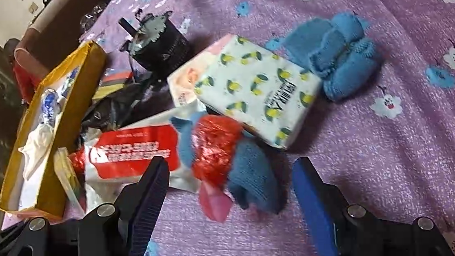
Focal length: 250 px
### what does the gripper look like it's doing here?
It seems to be reaching to grasp the blue knit bundle with the shiny red piece on it.

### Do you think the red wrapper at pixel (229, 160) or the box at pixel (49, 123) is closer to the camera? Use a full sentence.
Of the red wrapper at pixel (229, 160) and the box at pixel (49, 123), the lower depth value goes to the red wrapper.

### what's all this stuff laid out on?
a purple floral cloth

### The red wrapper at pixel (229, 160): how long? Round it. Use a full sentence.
The longest visible dimension of the red wrapper at pixel (229, 160) is 4 cm.

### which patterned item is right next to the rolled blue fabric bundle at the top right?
the lemon-print pack

